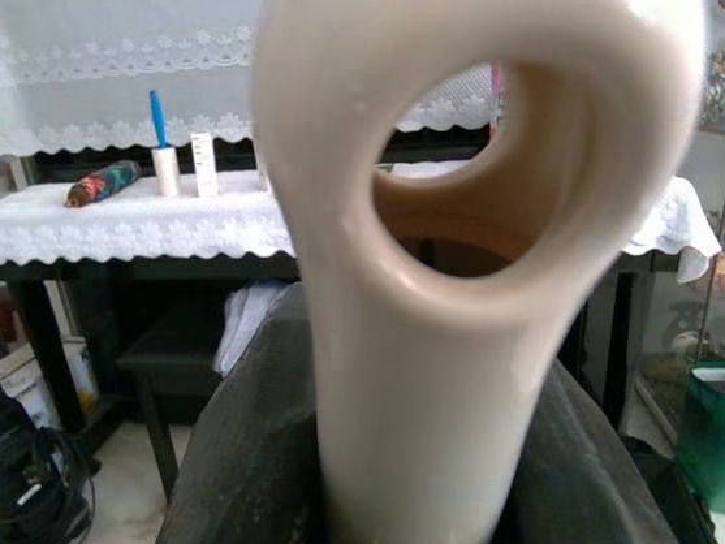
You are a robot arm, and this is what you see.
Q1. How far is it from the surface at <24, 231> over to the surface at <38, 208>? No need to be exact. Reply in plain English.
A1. Somewhere around 5 centimetres.

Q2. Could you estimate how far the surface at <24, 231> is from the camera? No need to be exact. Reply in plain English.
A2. That's 99 centimetres.

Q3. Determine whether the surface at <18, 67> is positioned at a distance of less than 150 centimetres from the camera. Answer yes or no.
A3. Yes.

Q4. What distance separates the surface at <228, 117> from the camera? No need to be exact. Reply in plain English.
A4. About 113 centimetres.

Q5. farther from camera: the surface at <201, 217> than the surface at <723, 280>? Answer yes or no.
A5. No.

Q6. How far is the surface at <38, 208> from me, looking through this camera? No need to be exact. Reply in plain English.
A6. It's 100 centimetres away.

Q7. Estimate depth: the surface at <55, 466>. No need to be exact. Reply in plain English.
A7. 106 centimetres from the camera.

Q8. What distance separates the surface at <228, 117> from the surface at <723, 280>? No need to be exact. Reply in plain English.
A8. Roughly 117 centimetres.

